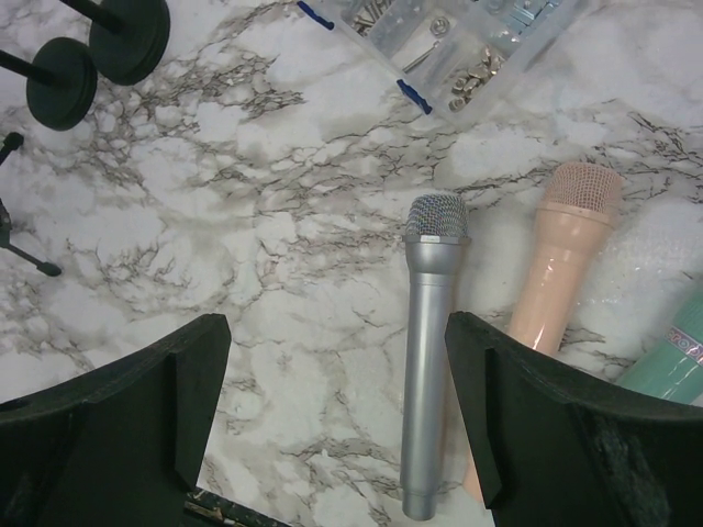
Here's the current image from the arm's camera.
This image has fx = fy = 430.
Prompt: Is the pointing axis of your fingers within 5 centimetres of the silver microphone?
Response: nope

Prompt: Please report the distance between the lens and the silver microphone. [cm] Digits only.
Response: 28.9

